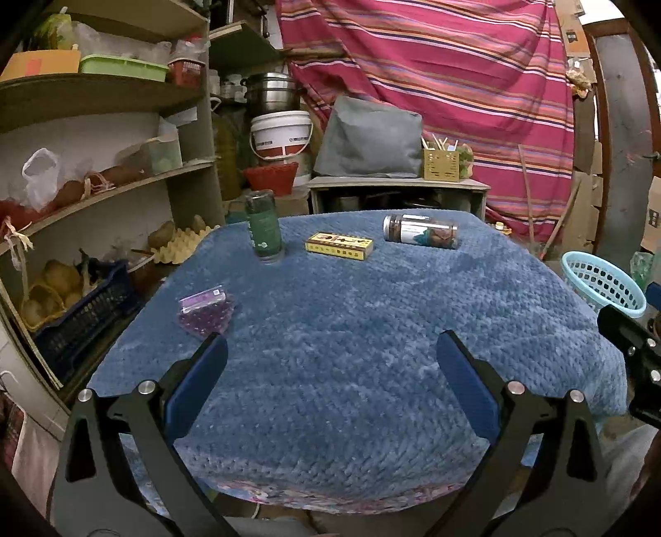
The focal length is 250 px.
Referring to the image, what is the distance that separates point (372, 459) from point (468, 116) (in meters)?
1.547

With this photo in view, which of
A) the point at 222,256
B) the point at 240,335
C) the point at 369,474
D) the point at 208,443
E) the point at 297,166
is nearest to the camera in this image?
the point at 369,474

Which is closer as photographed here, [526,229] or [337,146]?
[337,146]

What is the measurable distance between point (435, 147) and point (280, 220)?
754 mm

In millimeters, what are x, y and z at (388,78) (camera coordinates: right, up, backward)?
(312, 984, -1077)

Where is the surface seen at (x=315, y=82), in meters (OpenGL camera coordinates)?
(-0.082, 0.991, -1.149)

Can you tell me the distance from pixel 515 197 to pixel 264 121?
1521 millimetres

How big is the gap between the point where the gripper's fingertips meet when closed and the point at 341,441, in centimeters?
11.1

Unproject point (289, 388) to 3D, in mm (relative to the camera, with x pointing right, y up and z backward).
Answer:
(-38, -117, -215)

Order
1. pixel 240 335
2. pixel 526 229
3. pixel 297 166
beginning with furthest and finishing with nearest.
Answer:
pixel 526 229
pixel 297 166
pixel 240 335

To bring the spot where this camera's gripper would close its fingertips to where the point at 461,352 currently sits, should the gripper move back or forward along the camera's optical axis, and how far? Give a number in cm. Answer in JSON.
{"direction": "back", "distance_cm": 4.5}

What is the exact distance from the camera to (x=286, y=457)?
0.153m

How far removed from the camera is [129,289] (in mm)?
492

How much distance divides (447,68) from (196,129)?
1.293m

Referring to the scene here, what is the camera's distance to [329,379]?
223 mm

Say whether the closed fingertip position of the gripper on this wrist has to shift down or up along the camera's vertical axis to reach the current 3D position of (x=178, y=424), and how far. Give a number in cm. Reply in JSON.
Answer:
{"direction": "down", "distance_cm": 1.7}

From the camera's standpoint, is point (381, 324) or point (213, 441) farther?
point (381, 324)

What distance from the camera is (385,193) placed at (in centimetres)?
111.7

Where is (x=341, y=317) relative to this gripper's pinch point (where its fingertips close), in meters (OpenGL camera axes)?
(0.014, -0.032, -0.179)

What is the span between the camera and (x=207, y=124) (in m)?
0.787

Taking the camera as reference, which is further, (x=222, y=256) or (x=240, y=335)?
(x=222, y=256)

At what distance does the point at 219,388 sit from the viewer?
0.697 ft

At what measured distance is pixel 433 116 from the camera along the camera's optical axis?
3.721 ft

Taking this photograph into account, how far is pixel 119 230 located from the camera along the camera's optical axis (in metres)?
0.658

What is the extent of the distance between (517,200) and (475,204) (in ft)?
2.125

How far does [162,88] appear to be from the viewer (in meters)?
0.523

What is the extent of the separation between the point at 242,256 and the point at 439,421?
1.474ft
